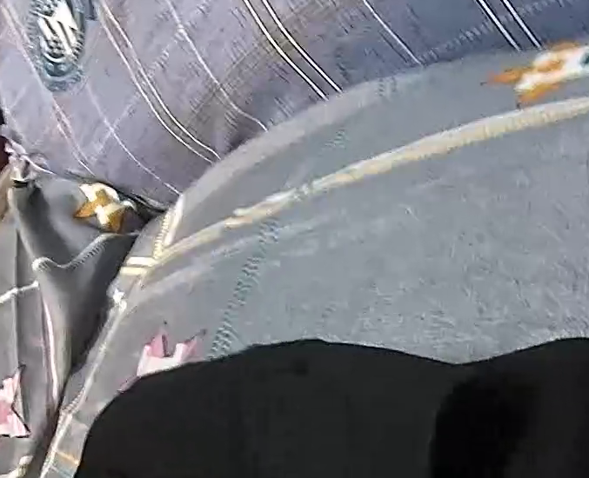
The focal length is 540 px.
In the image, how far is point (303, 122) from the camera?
44.7cm

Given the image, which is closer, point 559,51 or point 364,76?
point 559,51

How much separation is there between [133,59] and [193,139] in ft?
0.363

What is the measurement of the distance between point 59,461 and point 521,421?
1.280 feet

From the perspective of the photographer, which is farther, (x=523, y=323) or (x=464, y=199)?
(x=464, y=199)

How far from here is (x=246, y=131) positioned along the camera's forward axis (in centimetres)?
50.1

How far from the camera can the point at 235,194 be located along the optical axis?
17.35 inches

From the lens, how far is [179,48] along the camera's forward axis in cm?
48.3

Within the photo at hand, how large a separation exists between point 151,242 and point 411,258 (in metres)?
0.380

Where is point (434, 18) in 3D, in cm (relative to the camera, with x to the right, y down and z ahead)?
(9.0, -16.8, 36.6)

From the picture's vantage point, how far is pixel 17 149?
738 millimetres

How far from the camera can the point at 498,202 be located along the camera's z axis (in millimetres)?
206

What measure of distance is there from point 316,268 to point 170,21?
0.333 m

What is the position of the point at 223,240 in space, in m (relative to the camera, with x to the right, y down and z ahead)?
(-0.051, 0.000, 0.382)

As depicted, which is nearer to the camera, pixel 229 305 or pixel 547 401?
pixel 547 401

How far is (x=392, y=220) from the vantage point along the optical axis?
0.249 meters

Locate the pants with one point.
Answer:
(347, 432)

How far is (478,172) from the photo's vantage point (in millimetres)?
230
